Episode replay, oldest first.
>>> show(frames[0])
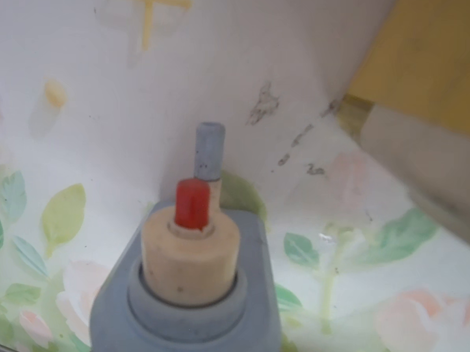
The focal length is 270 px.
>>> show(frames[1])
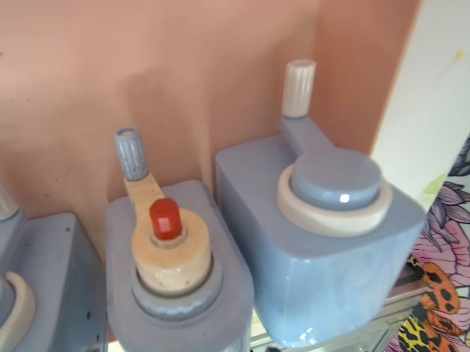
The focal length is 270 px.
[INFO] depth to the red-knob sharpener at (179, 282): 2.9 inches
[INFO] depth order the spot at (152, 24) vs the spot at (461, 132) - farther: the spot at (461, 132)
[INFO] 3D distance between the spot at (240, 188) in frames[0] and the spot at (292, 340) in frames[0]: 3.7 inches
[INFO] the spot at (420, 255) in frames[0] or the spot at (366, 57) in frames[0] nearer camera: the spot at (366, 57) in frames[0]
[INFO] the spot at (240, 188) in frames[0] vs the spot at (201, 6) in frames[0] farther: the spot at (240, 188) in frames[0]
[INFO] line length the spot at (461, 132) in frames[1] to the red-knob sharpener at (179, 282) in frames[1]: 8.5 inches
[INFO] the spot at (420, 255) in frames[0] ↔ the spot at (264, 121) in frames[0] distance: 3.4 inches
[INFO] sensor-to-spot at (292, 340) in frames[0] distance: 6.1 inches
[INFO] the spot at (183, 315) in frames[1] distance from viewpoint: 3.0 inches
